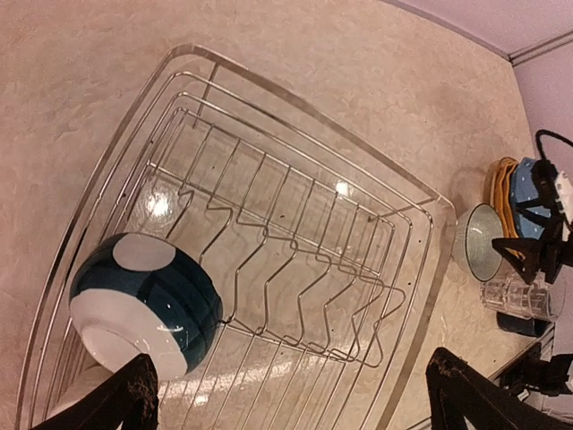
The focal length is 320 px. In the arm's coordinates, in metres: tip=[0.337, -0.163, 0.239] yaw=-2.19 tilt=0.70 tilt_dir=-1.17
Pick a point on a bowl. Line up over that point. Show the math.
Bowl: at (141, 297)
Where the gripper would land: (218, 312)
Error right in the image ≈ -0.051 m
Error up in the image ≈ 0.014 m
Image right, in the arm's axes = (cos(yaw), sin(yaw)) = (cos(-2.19), sin(-2.19)) = (-0.580, -0.814)
Image up, in the arm's axes = (-sin(yaw), cos(yaw)) = (0.814, -0.580)
Move = error right × image right + error up × image up = -0.051 × (-0.580, -0.814) + 0.014 × (0.814, -0.580) = (0.041, 0.033) m
Target = tip + move = (0.337, -0.163) + (0.041, 0.033) = (0.378, -0.130) m
Distance to move = √(0.041² + 0.033²) = 0.053 m
Already lined up (within 0.02 m)? 0.053 ≥ 0.02, so no
